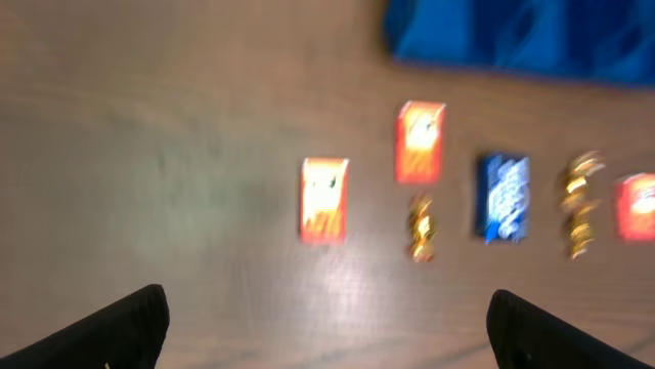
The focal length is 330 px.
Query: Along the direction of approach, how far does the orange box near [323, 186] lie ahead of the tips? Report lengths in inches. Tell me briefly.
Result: 7.5 inches more.
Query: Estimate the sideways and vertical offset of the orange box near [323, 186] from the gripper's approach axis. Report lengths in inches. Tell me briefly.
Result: Go 0.4 inches to the left and 2.2 inches down.
